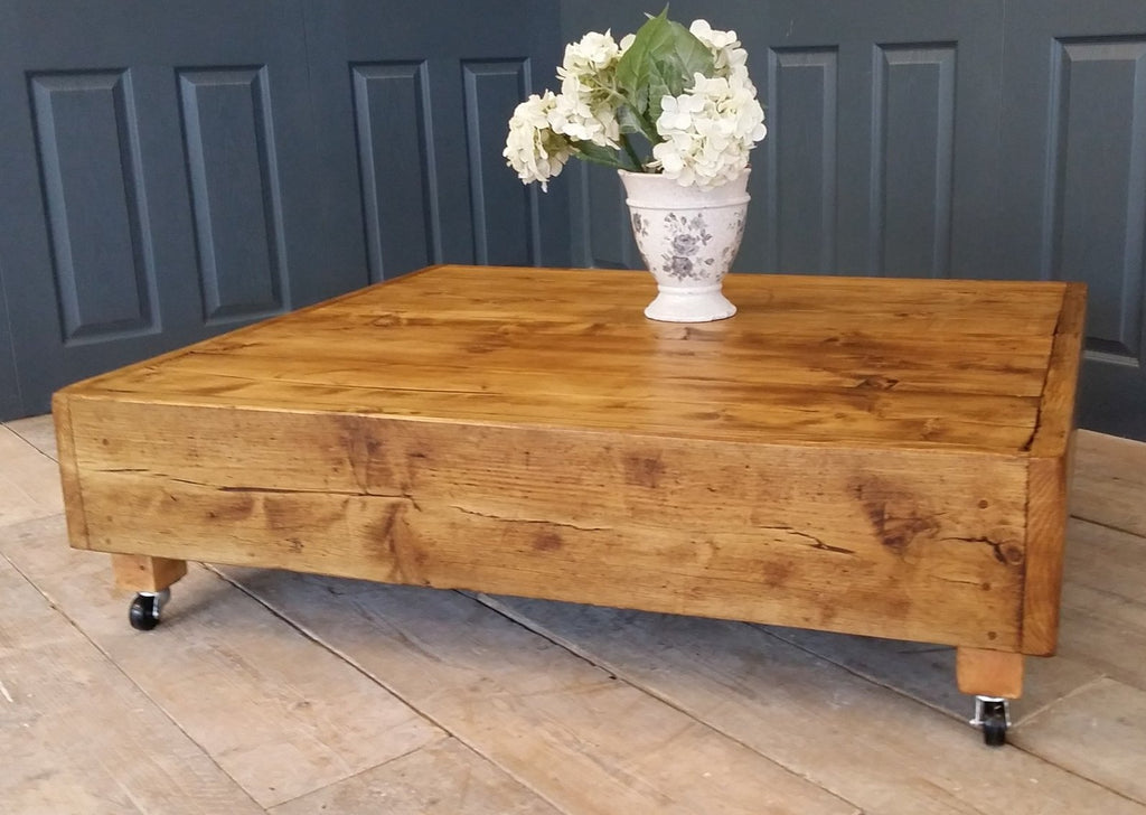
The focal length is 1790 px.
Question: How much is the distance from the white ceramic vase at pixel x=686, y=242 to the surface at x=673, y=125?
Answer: 17 cm

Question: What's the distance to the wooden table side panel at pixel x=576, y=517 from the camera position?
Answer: 188 cm

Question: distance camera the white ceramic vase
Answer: 221 cm

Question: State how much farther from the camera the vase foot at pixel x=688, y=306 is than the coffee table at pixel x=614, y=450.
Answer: 41 cm

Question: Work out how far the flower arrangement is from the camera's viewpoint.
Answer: 218 cm

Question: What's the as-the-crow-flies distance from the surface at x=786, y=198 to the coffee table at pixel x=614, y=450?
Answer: 149 cm

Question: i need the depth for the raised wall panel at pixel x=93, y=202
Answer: 308 cm

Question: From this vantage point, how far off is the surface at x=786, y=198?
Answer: 323 cm

